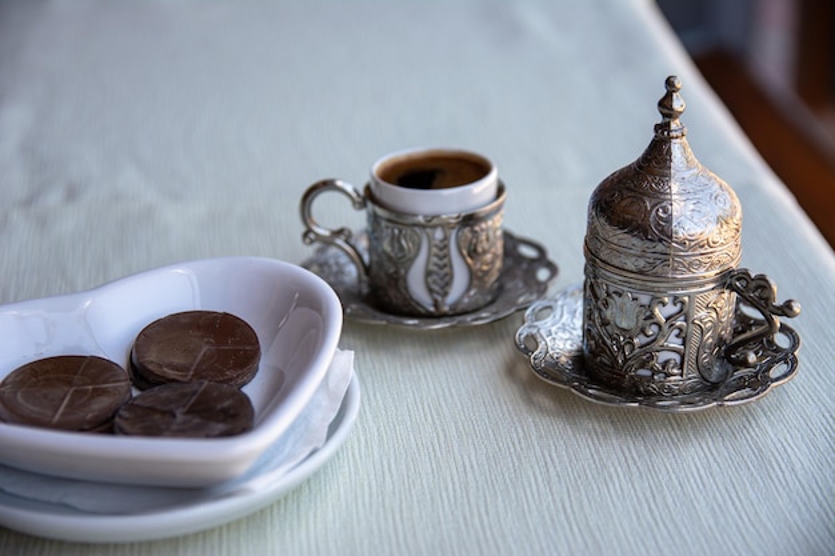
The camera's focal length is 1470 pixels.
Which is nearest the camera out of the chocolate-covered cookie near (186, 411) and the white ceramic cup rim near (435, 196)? chocolate-covered cookie
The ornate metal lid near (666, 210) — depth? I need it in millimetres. 574
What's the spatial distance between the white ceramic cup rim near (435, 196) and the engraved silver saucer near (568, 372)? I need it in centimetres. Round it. 11
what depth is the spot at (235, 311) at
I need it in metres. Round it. 0.62
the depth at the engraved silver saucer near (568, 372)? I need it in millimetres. 612
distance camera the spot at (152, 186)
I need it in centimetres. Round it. 84
